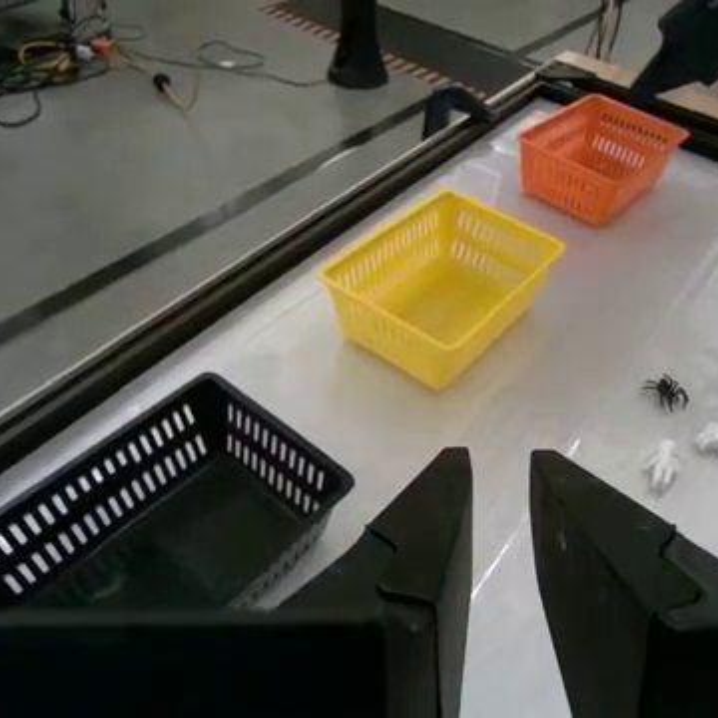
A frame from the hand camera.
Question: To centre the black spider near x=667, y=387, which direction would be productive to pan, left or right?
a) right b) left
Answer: a

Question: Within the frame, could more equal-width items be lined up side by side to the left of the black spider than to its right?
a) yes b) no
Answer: a

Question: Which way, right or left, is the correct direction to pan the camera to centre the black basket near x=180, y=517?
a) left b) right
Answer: a

